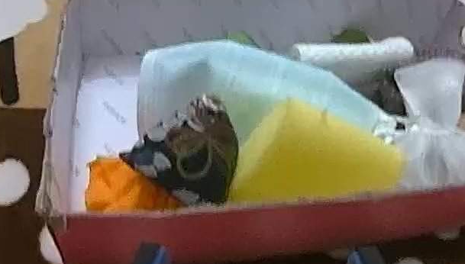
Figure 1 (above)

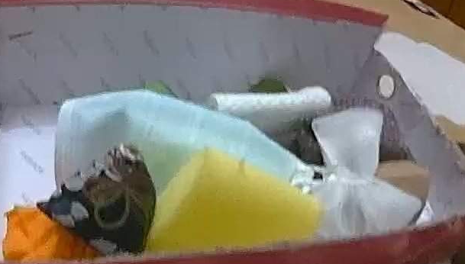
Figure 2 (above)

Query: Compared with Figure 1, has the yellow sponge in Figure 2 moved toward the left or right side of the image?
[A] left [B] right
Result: [A]
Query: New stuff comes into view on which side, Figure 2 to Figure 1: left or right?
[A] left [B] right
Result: [A]
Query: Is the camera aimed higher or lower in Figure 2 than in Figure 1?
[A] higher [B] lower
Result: [A]
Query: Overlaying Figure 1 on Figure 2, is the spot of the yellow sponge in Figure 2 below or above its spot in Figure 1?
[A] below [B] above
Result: [A]
